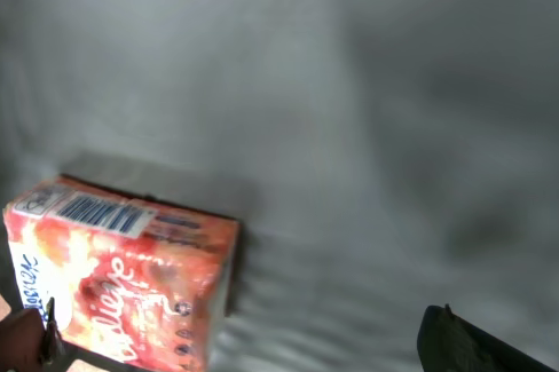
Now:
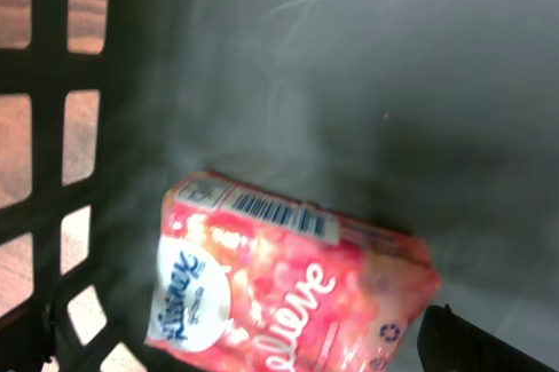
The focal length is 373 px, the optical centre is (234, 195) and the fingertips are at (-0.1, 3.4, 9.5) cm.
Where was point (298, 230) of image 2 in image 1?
[107, 229]
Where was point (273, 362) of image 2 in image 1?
[111, 336]
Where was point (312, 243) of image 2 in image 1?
[114, 239]
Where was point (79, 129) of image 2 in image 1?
out of view
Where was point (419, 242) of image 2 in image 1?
[232, 225]
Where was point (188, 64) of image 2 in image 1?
[12, 88]
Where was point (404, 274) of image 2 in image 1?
[187, 259]
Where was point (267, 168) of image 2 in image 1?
[108, 169]
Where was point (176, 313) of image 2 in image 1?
[36, 302]
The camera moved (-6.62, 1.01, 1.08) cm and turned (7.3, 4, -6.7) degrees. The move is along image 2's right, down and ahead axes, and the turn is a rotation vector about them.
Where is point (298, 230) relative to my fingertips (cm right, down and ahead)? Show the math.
Same point in image 1: (107, 229)
Lens distortion: small
Corrected for the turn = (107, 229) rotated by (-7.3, -4, 6.7) degrees = (69, 262)
Disparity in x = 69 - 298 = -229 px
Pixels from centre = 69 - 234 = -165 px
Depth = (focal length * move right - pixels from centre * move ahead) / disparity = (373 * (-6.62) - (-165) * 1.08) / (-229) = (-2469.26 - (-178.2)) / (-229) = -2291.06 / (-229) = 10.0 cm
Right of the camera = (x - centre x) * depth / focal length = (298 - 234) * 10.0 / 373 = 1.7 cm
Down from the camera = (y - centre y) * depth / focal length = (230 - 195) * 10.0 / 373 = 0.9 cm
Offset = (right, down, depth) - fingertips = (1.7, 0.9, 10.0) - (-0.1, 3.4, 9.5) = (1.8, -2.5, 0.5) cm
Between the fingers? no
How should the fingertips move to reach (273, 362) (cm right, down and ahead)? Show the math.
Same point in image 1: (111, 336)
Lens distortion: small
Corrected for the turn = (111, 336) rotated by (-7.3, -4, 6.7) degrees = (53, 380)
Disparity in x = 53 - 273 = -220 px
Pixels from centre = 53 - 234 = -181 px
Depth = (focal length * move right - pixels from centre * move ahead) / disparity = (373 * (-6.62) - (-181) * 1.08) / (-220) = (-2469.26 - (-195.48)) / (-220) = -2273.78 / (-220) = 10.3 cm
Right of the camera = (x - centre x) * depth / focal length = (273 - 234) * 10.3 / 373 = 1.1 cm
Down from the camera = (y - centre y) * depth / focal length = (362 - 195) * 10.3 / 373 = 4.6 cm
Offset = (right, down, depth) - fingertips = (1.1, 4.6, 10.3) - (-0.1, 3.4, 9.5) = (1.2, 1.2, 0.8) cm
Between the fingers? maybe
